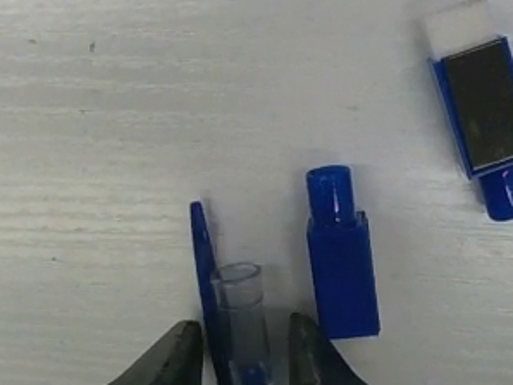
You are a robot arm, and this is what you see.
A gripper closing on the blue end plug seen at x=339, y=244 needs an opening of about 1cm.
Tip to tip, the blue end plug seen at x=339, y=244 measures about 3cm.
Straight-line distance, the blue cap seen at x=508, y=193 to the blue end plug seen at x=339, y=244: 3cm.
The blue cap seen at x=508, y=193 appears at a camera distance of 13cm.
